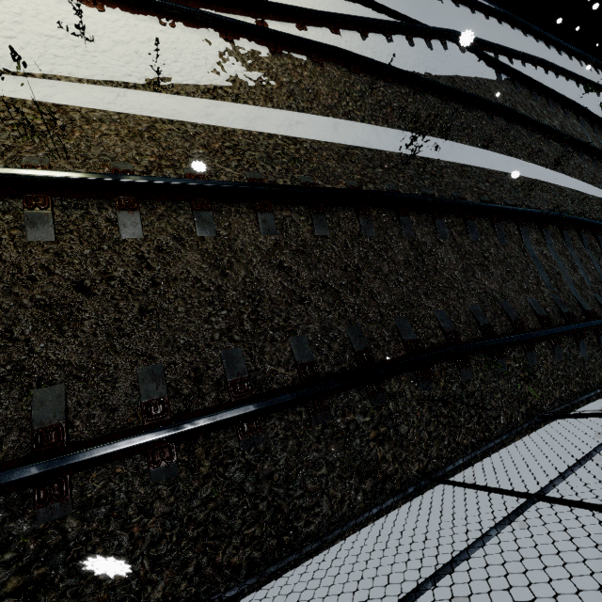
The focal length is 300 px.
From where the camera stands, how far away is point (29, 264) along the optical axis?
88.4 inches

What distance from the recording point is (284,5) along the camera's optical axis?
4594 millimetres

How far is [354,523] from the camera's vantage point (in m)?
2.48

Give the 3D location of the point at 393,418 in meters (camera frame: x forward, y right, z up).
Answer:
(2.94, 0.90, -1.14)

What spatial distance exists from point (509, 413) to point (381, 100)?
524cm

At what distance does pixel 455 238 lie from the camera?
4488 millimetres

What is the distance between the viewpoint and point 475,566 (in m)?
2.82

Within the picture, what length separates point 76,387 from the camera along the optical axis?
6.81ft

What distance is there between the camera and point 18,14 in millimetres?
2984

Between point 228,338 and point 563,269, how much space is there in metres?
6.12

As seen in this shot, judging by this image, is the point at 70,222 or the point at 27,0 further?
the point at 27,0

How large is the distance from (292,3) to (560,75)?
11.1m

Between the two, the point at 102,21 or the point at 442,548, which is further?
the point at 102,21

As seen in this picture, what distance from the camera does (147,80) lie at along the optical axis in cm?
346

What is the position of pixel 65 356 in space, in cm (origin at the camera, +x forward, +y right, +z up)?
(212, -166, -39)

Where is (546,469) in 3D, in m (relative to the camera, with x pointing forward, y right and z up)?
(3.63, 2.96, -2.03)

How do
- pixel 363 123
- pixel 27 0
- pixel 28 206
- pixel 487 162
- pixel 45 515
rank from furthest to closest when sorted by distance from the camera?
pixel 487 162
pixel 363 123
pixel 27 0
pixel 28 206
pixel 45 515

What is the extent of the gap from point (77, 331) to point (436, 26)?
9.86 metres

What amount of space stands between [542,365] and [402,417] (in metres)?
2.62

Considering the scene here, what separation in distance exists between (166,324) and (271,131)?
299 cm

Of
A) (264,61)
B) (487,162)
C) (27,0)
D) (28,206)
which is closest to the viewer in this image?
(28,206)

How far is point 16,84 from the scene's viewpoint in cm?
289
